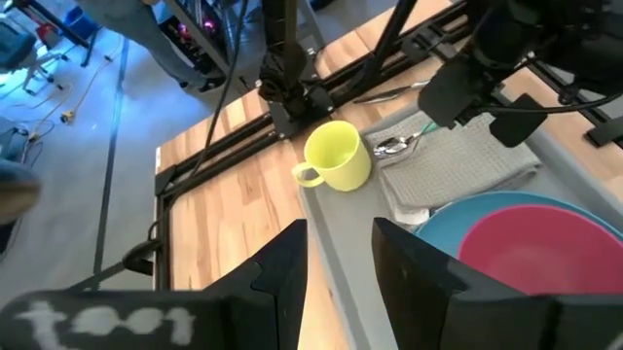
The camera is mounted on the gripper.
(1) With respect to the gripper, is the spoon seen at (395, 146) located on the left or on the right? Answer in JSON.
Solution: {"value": "right"}
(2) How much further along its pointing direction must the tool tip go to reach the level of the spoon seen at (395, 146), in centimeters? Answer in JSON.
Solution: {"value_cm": 40.6}
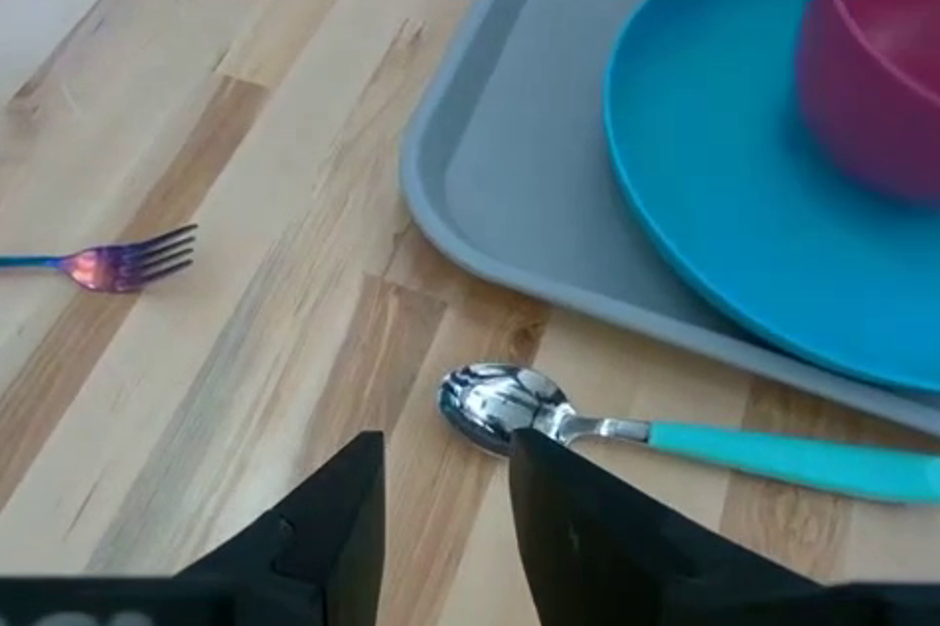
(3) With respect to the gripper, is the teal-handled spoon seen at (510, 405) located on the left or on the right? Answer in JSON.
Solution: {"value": "right"}
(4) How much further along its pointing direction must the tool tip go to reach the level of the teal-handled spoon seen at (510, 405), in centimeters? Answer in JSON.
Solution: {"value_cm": 13.5}
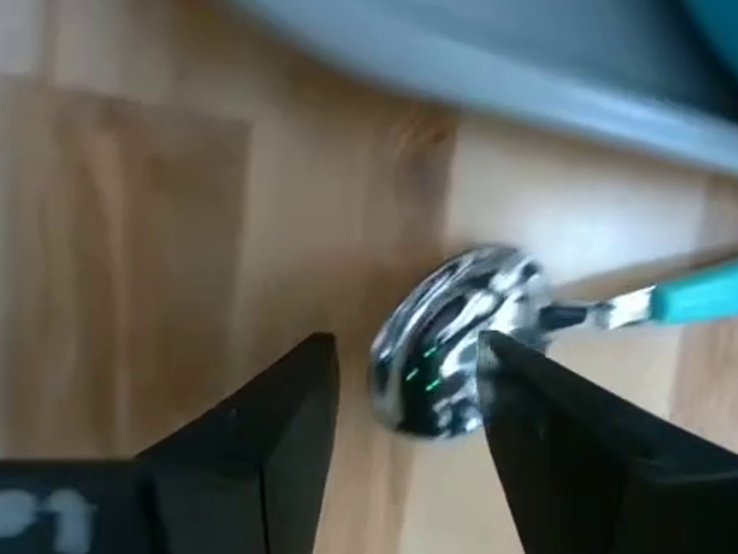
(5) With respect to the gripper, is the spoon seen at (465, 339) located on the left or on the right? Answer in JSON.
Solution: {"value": "right"}
